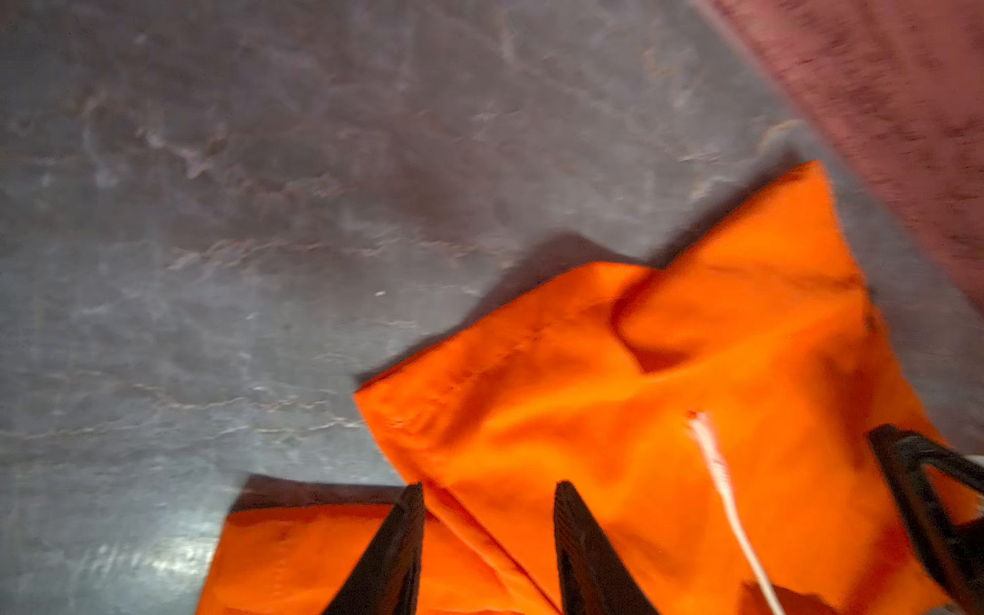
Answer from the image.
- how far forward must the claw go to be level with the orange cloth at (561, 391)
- The orange cloth is 2.3in ahead.
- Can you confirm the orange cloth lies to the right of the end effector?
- Yes.
